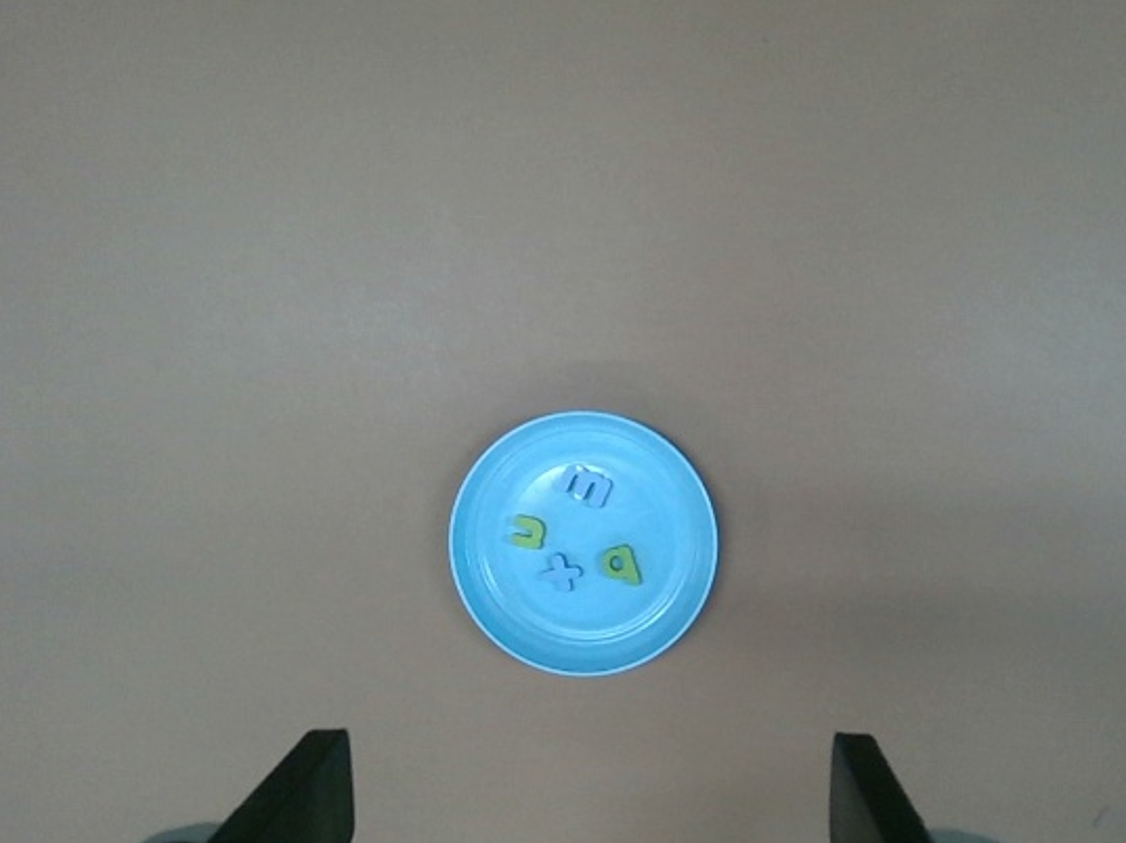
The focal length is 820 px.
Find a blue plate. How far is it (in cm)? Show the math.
Position in the image: (581, 527)
Opposite edges: (449, 543), (716, 543)
Size in pixels = 716 − 449 = 267 px
True size ≈ 19.9 cm
Depth = focal length × true size ÷ size in pixels = 820 × 19.9 ÷ 267 = 61.1 cm
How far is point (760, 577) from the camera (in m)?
0.629
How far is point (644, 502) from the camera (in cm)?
61.9
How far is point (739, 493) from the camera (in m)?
0.624
